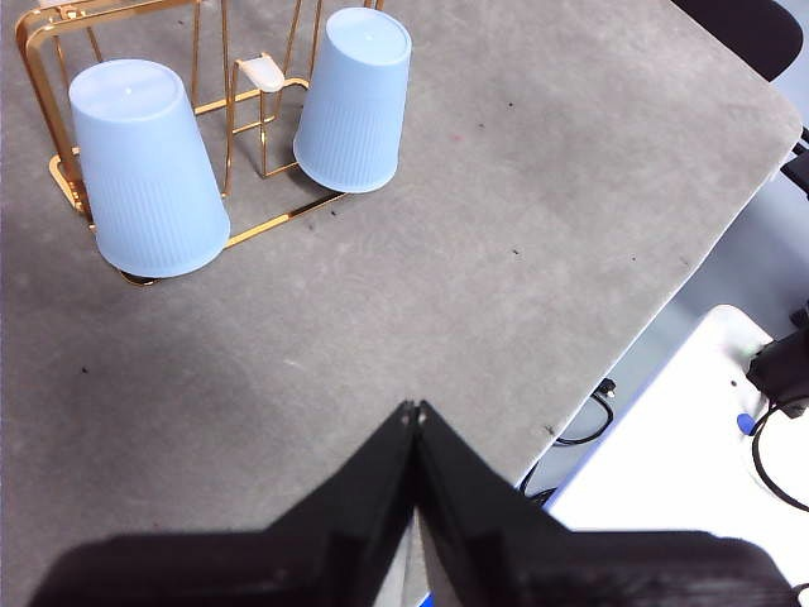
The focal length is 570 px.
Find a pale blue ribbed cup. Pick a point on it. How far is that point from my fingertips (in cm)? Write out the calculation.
Where the fingertips would meet: pixel (413, 420), depth: about 13.3 cm
Pale blue ribbed cup: pixel (161, 220), depth: about 33.6 cm
Forward = object depth - fingertip depth = 33.6 - 13.3 = 20.3 cm
Right of the fingertips: about -14.7 cm
Down from the fingertips: about -7.6 cm
Distance = sqrt(forward^2 + right^2 + down^2) = sqrt(20.3^2 + (-14.7)^2 + (-7.6)^2) = 26.2 cm
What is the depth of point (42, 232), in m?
0.410
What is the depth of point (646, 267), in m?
0.551
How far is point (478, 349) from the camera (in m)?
0.461
